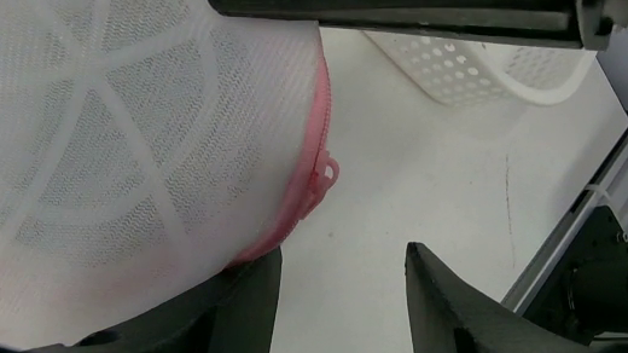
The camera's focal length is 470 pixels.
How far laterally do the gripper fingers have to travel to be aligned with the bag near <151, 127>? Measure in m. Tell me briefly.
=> Approximately 0.042 m to the left.
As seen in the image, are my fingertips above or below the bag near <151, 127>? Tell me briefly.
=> The fingertips appear below the bag near <151, 127> in the image.
